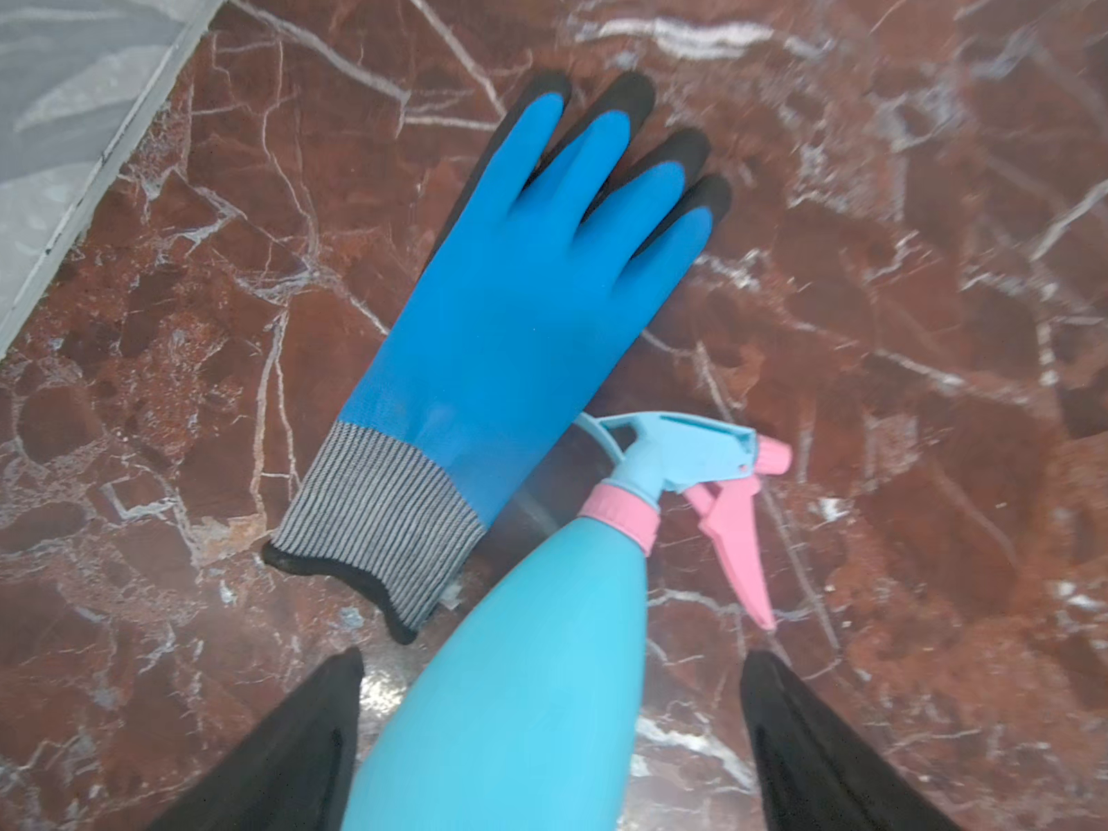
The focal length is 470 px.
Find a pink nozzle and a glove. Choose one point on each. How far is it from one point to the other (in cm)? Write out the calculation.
Pink nozzle: pixel (774, 454), depth ~ 19.9 cm
Glove: pixel (561, 257), depth ~ 19.5 cm
Difference in the image plane ~ 11.9 cm
Depth difference = 19.9 - 19.5 = 0.4 cm
Straight-line distance = sqrt(difference in the image plane**2 + depth difference**2) = sqrt(11.9**2 + 0.4**2) = 11.9 cm
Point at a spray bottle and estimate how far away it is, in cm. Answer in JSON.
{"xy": [506, 739], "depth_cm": 13.4}
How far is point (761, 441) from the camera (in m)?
0.199
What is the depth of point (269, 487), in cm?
20.9
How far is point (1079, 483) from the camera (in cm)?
21.3
